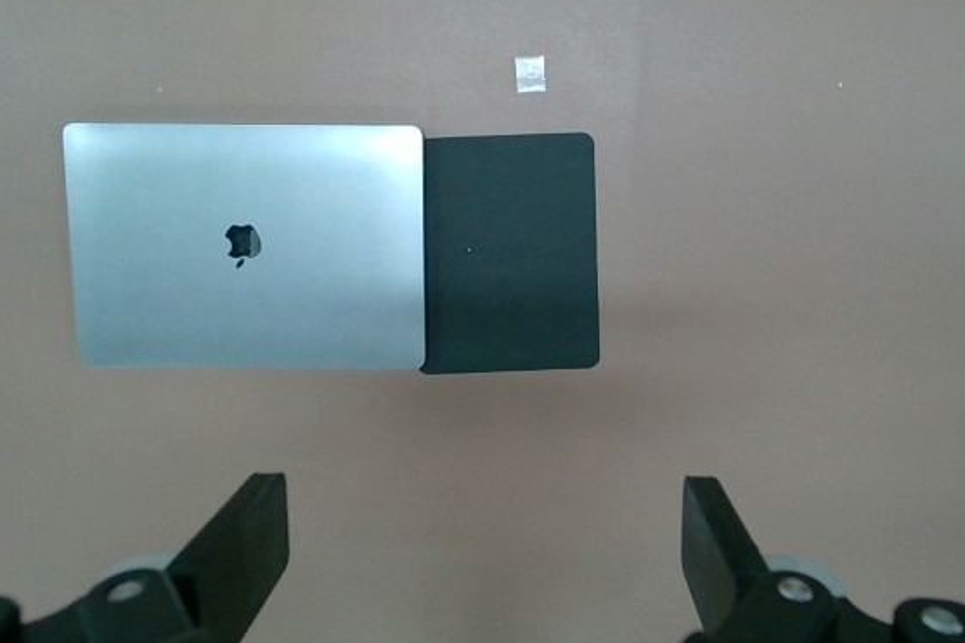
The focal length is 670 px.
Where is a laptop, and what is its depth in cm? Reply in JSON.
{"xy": [233, 246], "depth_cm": 56.9}
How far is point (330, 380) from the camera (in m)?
0.598
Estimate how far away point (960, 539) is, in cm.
62.1
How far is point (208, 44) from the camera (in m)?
0.563
